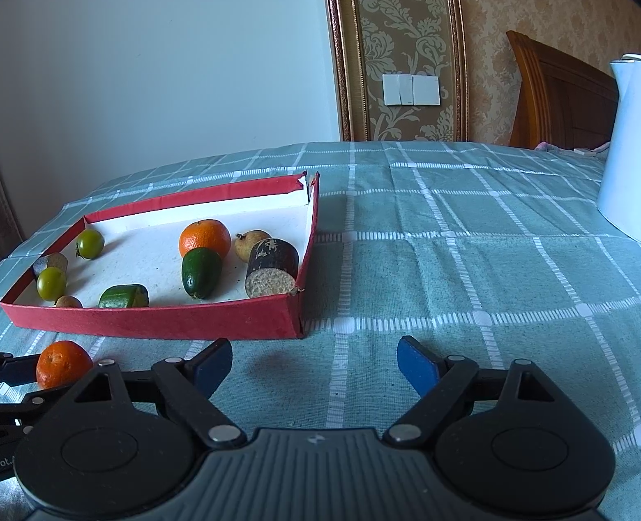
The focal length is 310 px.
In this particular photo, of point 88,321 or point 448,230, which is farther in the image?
point 448,230

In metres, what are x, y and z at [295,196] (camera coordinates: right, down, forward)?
(-0.026, -0.068, 0.323)

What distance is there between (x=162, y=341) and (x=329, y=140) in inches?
31.79

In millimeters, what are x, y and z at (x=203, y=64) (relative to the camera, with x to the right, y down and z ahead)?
(-322, -547, 682)

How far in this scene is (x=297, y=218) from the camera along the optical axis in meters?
0.305

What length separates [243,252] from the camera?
23.1cm

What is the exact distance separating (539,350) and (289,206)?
26.9 centimetres

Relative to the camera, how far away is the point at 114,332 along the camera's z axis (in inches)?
7.02

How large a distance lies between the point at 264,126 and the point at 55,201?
31.28 inches

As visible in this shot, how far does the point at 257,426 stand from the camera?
13.0cm

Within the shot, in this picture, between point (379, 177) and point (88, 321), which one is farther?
point (379, 177)

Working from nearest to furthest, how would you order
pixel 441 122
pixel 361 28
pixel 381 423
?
pixel 381 423 → pixel 361 28 → pixel 441 122

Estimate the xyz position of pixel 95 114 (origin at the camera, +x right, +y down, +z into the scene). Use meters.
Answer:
(-0.686, -0.456, 0.678)

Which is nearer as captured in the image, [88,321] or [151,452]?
[151,452]

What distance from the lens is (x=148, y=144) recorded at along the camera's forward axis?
77.1cm

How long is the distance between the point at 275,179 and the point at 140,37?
2.553 feet

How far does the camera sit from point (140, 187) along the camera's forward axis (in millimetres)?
498

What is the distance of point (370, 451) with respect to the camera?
0.165ft

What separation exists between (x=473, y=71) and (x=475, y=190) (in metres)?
0.747

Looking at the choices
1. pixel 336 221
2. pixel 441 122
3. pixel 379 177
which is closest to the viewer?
pixel 336 221

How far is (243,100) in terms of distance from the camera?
2.499ft

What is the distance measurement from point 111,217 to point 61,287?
13.6 centimetres

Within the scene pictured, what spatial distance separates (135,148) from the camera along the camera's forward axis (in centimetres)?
76.6
